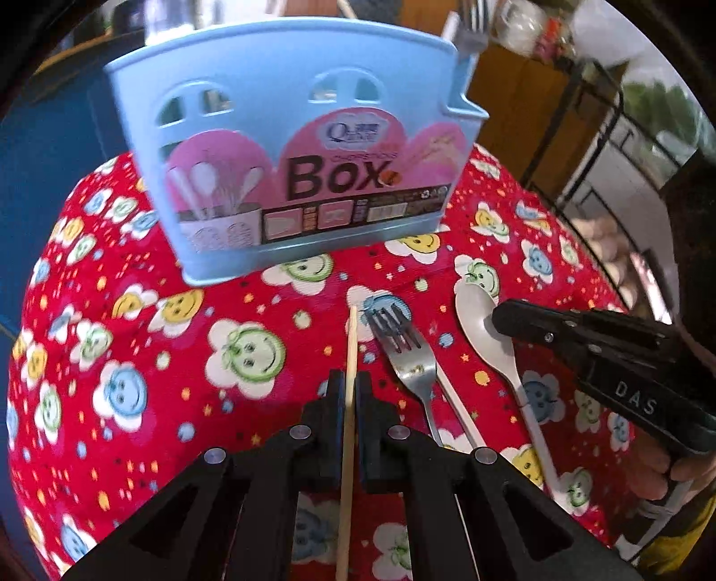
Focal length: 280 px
the wooden chopstick at column 351, row 344 camera depth (mm): 135
nearer of the blue utensil box at column 291, row 134 and the pale plastic spoon at column 488, row 335: blue utensil box
the metal fork at column 410, row 358 depth estimate (mm): 129
depth to the point at column 364, row 368 (mm): 133
